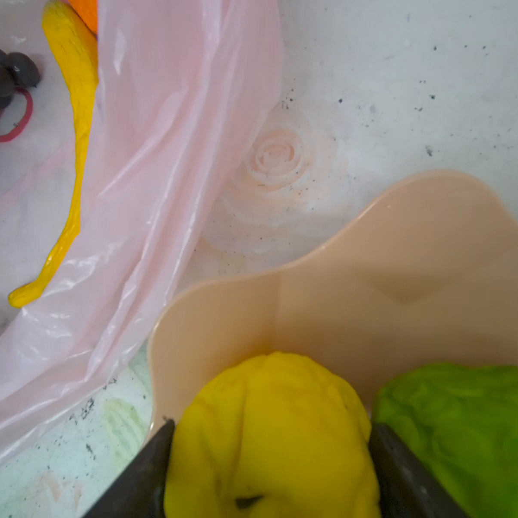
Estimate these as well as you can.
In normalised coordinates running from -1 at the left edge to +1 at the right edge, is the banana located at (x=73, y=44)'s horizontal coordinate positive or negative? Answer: Negative.
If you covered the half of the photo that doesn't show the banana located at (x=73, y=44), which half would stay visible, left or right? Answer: Left.
